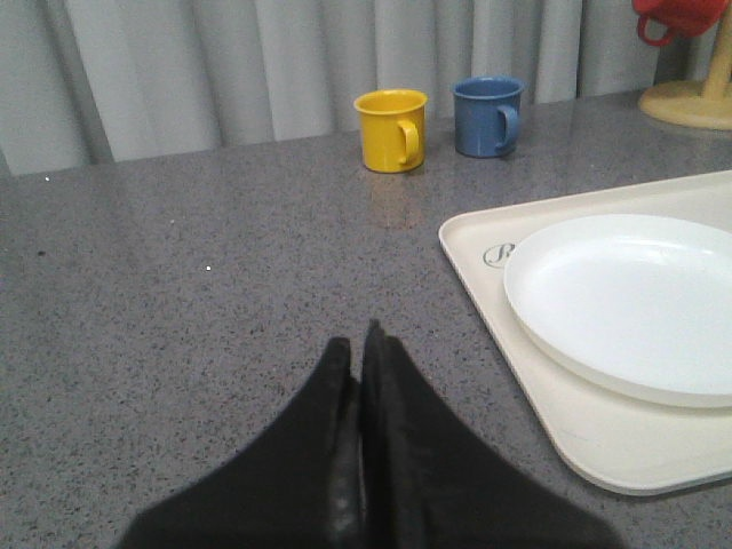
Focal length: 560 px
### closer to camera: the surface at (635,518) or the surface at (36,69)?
the surface at (635,518)

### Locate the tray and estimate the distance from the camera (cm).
(480,269), 43 cm

